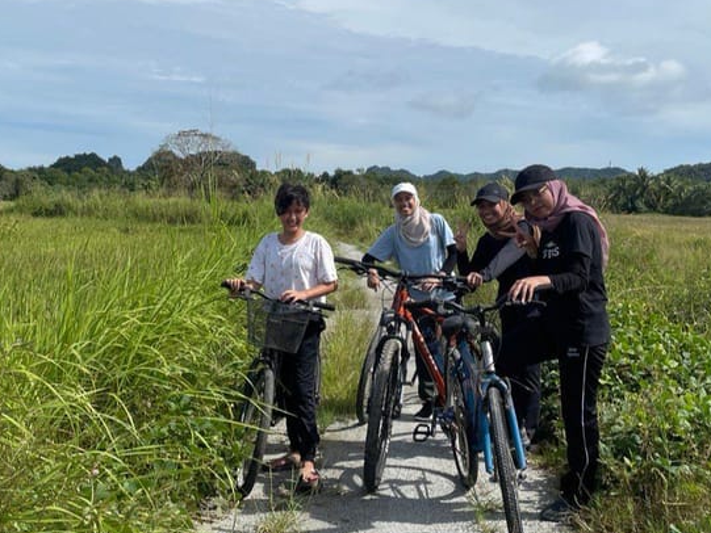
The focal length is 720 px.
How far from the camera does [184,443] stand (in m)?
3.87

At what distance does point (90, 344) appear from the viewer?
3722 millimetres

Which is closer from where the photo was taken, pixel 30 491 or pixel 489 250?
pixel 30 491

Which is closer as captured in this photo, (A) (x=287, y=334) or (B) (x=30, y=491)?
(B) (x=30, y=491)

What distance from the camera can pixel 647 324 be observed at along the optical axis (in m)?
6.64

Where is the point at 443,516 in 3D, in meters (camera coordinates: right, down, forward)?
(0.45, 1.30, 3.83)

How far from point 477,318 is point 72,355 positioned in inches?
85.8

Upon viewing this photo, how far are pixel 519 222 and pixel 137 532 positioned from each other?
259 cm

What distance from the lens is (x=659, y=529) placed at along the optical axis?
3.41m

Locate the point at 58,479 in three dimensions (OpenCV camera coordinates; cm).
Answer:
(-109, 78, 260)

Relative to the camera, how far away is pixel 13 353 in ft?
9.65

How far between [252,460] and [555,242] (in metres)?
1.95

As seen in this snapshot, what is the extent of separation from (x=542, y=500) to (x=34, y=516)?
274 centimetres

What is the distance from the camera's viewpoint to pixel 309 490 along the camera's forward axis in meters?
3.97

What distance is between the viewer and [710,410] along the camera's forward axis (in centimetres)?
413

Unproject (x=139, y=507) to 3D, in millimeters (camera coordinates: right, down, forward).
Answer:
(-857, 954, 2830)

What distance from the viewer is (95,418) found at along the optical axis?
10.8 feet

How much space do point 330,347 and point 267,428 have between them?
3.15 meters

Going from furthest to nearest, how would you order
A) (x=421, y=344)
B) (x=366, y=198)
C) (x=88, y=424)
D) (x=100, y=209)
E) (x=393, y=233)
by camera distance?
(x=366, y=198) > (x=100, y=209) > (x=393, y=233) > (x=421, y=344) > (x=88, y=424)

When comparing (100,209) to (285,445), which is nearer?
(285,445)

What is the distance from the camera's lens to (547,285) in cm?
351

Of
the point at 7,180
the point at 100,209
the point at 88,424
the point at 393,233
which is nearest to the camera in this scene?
the point at 88,424

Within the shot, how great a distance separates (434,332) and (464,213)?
12848mm
